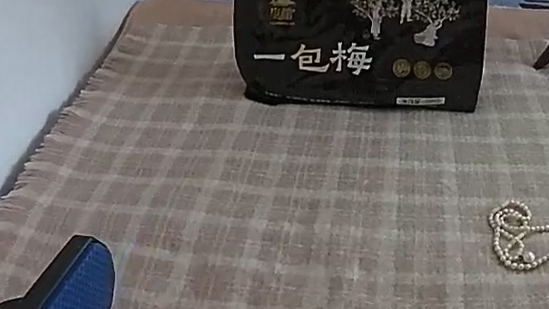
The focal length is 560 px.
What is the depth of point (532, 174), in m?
0.457
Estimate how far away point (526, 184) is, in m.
0.445
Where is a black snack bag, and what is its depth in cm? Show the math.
Location: (354, 31)
Endpoints: (234, 27), (485, 36)
Span in pixels = sqrt((485 - 234)^2 + (36 - 27)^2) = 251 px
Physical span: about 23.4 cm
Depth = focal length * physical span / span in pixels = 560 * 23.4 / 251 = 52.2 cm
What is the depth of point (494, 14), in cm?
71.6
